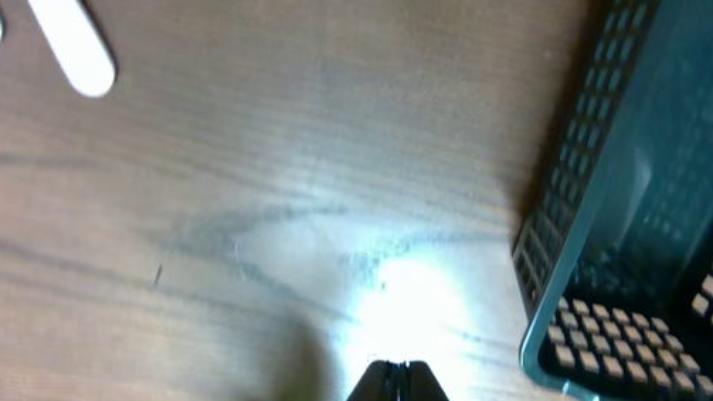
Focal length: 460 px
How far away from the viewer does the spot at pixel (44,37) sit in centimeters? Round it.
25
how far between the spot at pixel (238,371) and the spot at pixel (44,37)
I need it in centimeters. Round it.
22
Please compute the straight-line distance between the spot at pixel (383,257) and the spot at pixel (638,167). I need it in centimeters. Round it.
15
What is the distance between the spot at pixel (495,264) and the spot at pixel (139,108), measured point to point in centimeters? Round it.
21
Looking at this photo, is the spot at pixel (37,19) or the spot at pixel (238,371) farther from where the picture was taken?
spot at pixel (238,371)
